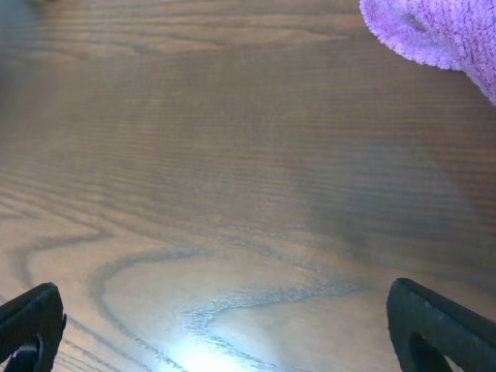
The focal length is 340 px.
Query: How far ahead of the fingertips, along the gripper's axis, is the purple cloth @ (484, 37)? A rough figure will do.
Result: Approx. 4 inches.
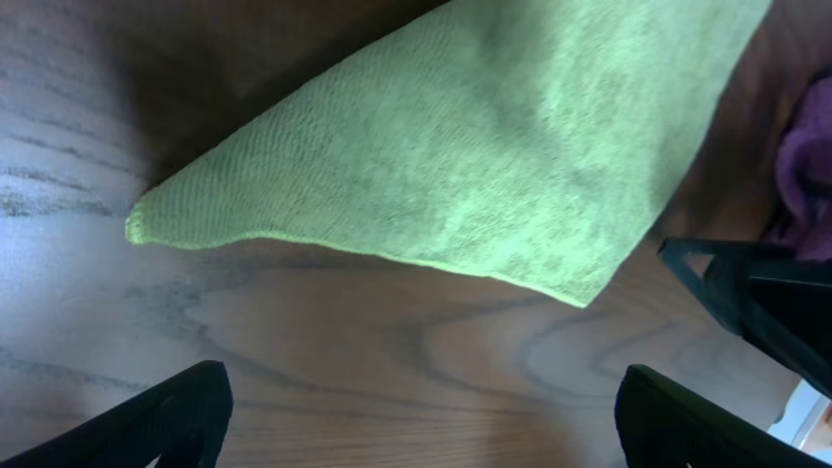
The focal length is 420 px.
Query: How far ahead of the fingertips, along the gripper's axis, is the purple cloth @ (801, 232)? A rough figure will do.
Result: Approx. 10 inches.
